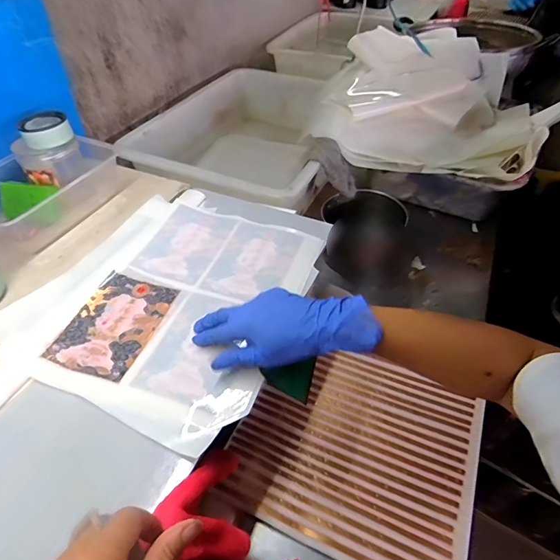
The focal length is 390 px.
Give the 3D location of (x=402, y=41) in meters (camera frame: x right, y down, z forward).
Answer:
(0.288, -0.562, 0.920)

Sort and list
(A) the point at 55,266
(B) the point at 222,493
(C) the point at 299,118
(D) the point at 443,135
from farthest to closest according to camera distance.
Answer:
1. (C) the point at 299,118
2. (D) the point at 443,135
3. (A) the point at 55,266
4. (B) the point at 222,493

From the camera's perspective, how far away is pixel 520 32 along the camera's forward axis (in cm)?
104.3

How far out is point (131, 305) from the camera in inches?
18.37

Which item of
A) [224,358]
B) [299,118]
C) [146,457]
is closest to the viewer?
[146,457]

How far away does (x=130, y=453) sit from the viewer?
1.143 ft

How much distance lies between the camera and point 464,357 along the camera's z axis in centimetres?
35.8

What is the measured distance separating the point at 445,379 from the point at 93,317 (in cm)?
38.5

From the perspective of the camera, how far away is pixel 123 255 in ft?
1.685

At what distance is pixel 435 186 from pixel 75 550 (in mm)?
726

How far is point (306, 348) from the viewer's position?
36.1cm

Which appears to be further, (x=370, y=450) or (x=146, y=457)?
(x=370, y=450)

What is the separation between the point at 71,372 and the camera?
1.313 ft

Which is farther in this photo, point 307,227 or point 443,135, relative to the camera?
point 443,135

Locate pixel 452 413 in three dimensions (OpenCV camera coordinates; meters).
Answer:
(0.217, 0.167, 0.491)

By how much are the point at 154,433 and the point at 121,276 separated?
8.46 inches

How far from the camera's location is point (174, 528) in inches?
9.89

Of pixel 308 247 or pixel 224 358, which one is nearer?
pixel 224 358

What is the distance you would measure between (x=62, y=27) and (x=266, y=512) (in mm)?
724

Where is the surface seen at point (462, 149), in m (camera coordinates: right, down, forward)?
(0.370, -0.265, 0.791)

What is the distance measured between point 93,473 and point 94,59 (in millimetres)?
645

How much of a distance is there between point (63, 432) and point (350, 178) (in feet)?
1.870

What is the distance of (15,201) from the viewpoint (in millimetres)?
539
